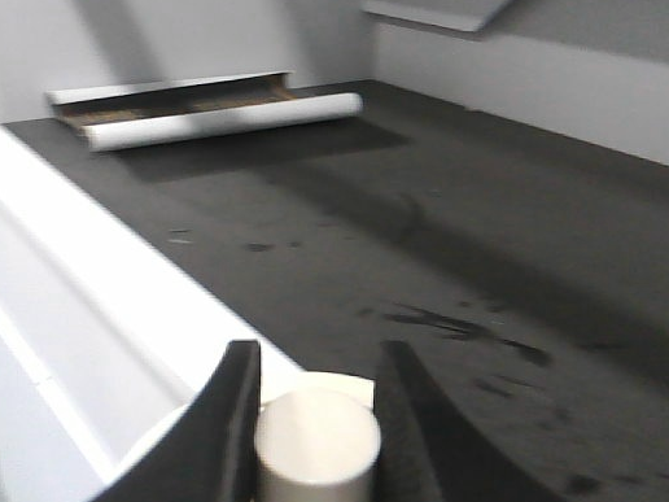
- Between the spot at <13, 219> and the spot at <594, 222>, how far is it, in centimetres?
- Approximately 60.7 centimetres.
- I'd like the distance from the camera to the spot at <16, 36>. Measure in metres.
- 0.819 metres or so.
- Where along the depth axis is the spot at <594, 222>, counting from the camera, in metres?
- 0.714 metres from the camera.
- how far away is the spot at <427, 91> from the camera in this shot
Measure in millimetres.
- The camera is 1196 millimetres from the spot at <427, 91>.
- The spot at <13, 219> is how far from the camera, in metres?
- The depth is 0.621 metres.
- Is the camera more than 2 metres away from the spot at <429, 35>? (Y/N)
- N.
